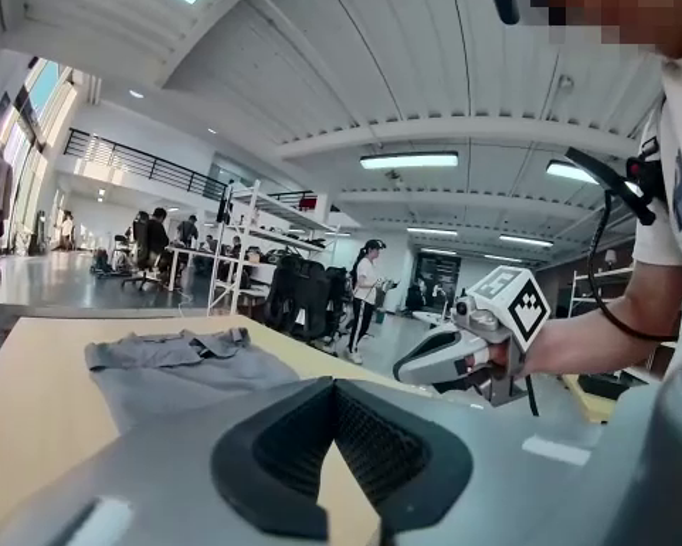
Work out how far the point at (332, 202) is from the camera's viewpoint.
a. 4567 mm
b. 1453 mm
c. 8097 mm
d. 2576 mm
a. 4567 mm
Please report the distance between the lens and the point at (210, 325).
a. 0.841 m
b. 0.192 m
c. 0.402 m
a. 0.841 m
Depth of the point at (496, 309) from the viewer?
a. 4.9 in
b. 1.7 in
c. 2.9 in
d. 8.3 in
d. 8.3 in
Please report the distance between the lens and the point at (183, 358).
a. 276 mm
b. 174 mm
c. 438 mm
c. 438 mm
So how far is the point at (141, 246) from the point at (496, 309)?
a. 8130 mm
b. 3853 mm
b. 3853 mm
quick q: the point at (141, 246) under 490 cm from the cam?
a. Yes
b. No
a. Yes
